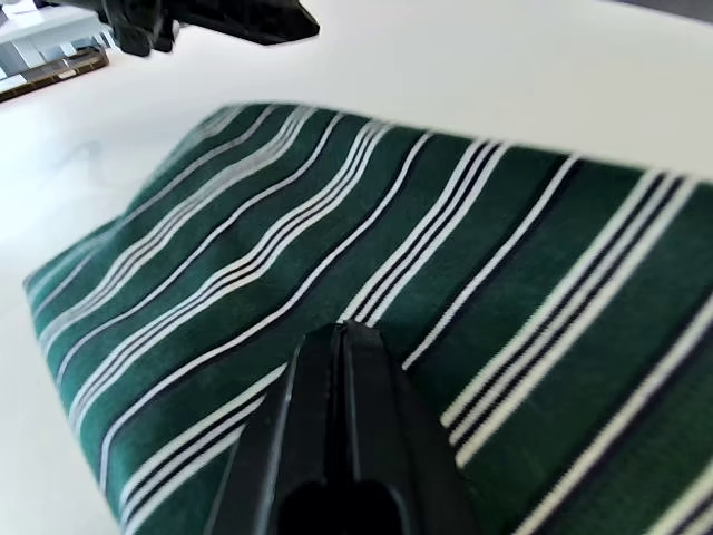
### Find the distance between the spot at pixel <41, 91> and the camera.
41.1cm

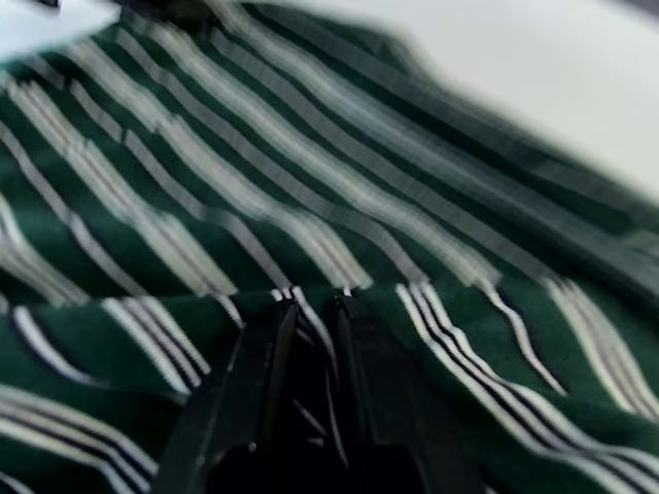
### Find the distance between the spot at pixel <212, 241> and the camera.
10.3cm

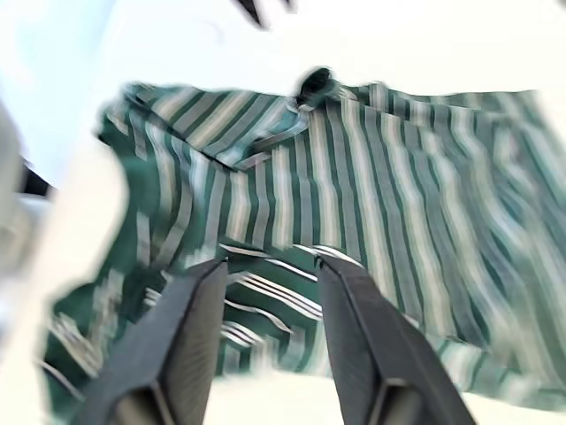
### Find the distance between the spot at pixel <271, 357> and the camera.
18.6cm

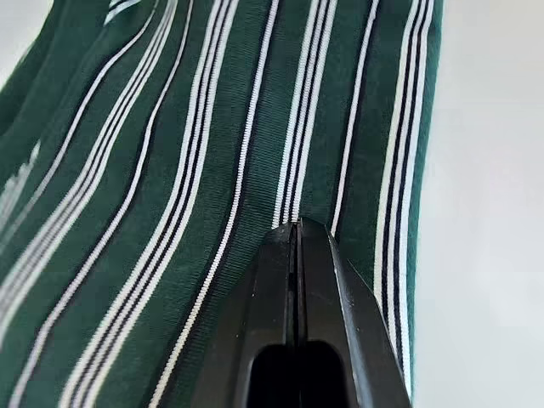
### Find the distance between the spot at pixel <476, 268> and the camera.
8.7cm

